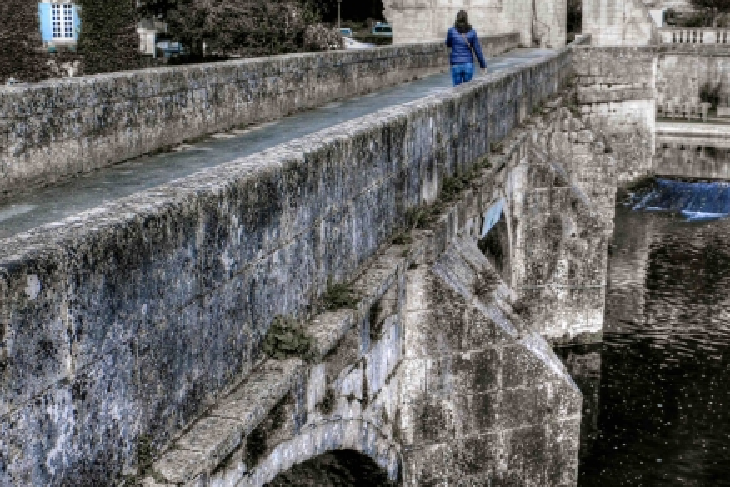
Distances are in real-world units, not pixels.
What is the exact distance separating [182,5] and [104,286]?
32.5 m

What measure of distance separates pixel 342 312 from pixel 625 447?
8.78m

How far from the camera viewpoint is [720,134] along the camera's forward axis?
34.9m

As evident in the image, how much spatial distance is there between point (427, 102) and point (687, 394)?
27.8ft

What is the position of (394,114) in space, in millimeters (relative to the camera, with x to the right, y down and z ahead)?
(203, -905, 7796)

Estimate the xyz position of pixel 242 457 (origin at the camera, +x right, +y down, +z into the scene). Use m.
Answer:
(-0.53, 0.93, 4.75)

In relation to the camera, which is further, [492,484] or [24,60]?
[24,60]

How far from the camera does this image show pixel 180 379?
14.0 ft

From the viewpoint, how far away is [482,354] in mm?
9017

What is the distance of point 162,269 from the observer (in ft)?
13.3

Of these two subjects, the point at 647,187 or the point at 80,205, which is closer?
the point at 80,205

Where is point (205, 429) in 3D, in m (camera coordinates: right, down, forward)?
(-0.63, 0.74, 4.38)

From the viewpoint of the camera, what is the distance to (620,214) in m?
29.7

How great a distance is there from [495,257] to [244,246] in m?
12.3

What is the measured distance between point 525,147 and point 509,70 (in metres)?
1.44

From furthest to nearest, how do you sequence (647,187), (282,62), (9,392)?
(647,187) > (282,62) > (9,392)

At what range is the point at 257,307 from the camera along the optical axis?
510 centimetres

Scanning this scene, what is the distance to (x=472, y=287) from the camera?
30.1 ft

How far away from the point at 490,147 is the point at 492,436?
14.0ft

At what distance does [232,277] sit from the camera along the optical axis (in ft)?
15.6

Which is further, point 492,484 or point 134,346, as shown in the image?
point 492,484

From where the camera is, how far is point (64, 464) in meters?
3.46

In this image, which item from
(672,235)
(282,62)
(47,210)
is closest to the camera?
(47,210)
